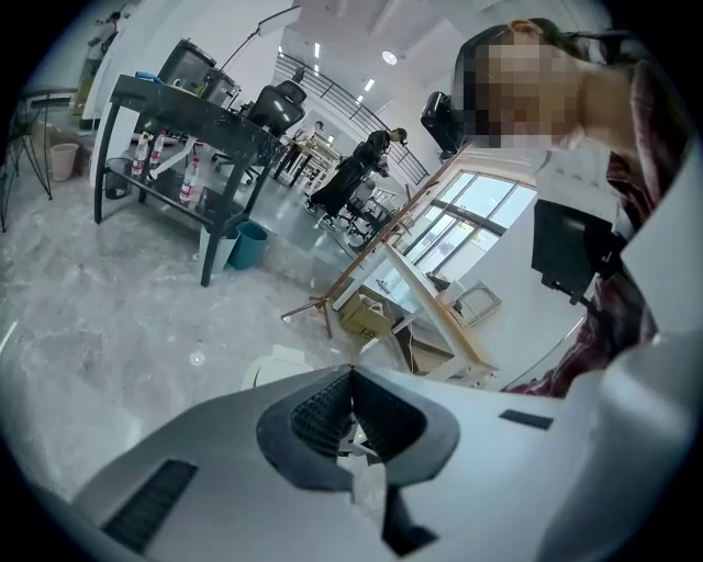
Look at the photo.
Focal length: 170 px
pixel 504,282 distance from viewpoint - 2.62 m.
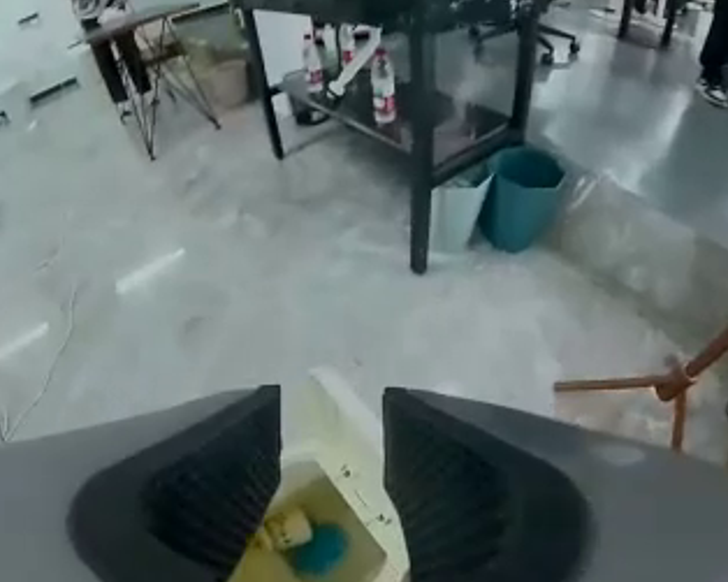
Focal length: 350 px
pixel 228,260 distance from viewpoint - 1.20 m.
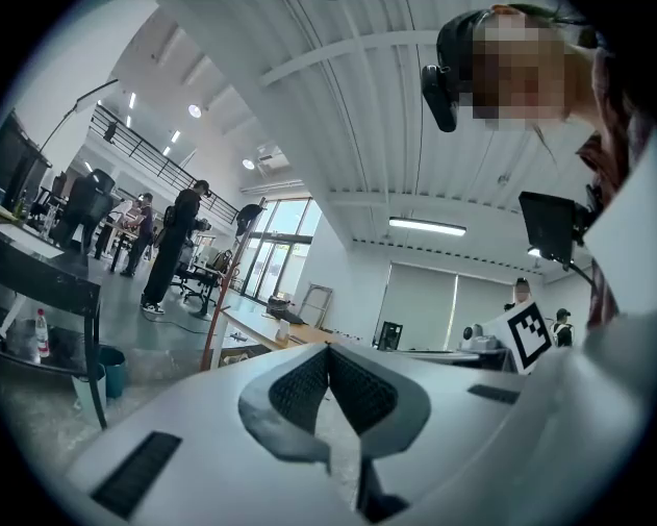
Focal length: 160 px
pixel 215,209 distance from viewpoint - 5.16 m.
